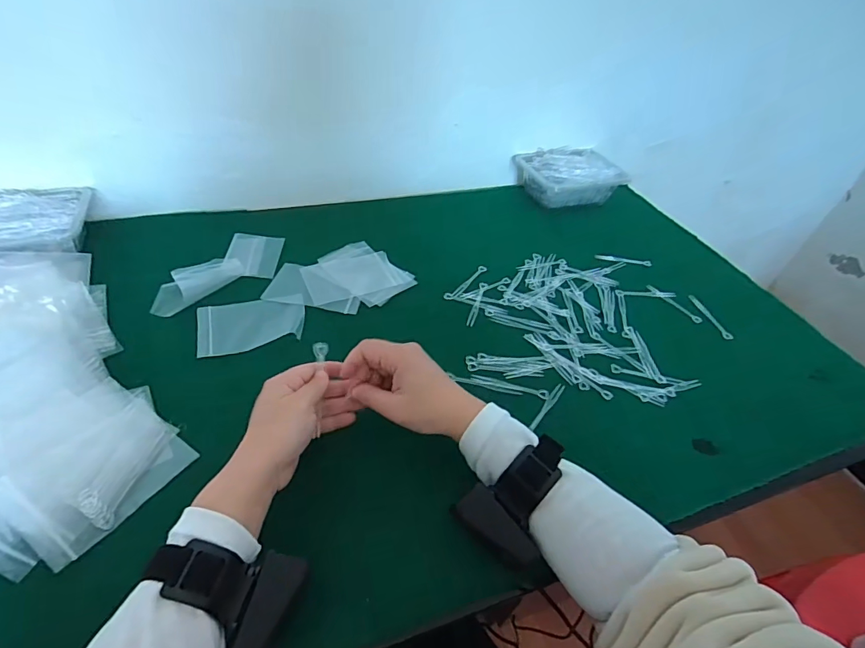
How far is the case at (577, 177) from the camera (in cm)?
81.1
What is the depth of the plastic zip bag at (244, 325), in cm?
52.4
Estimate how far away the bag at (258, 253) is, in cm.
61.7
